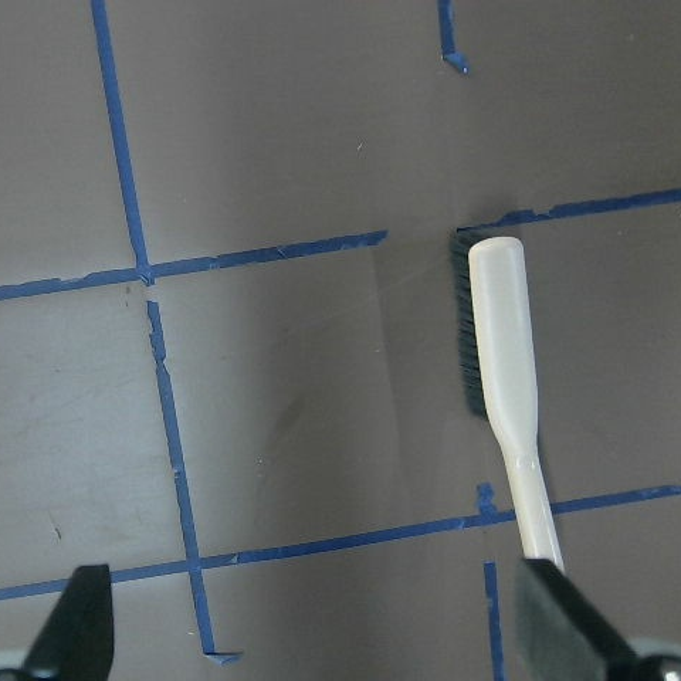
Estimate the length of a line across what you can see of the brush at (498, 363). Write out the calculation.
Real size ≈ 22.3 cm
Opposite edges: (483, 238), (522, 548)
Apparent size = √((522 − 483)² + (548 − 238)²) = 312 px
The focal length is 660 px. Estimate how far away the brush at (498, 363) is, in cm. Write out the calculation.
Depth = focal length × real size / apparent size = 660 × 22.3 / 312 = 47.2 cm
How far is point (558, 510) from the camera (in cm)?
53.8
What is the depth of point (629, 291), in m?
0.510
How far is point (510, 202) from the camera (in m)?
0.495
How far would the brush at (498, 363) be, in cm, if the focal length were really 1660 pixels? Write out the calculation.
Depth = focal length × real size / apparent size = 1660 × 22.3 / 312 = 118.6 cm
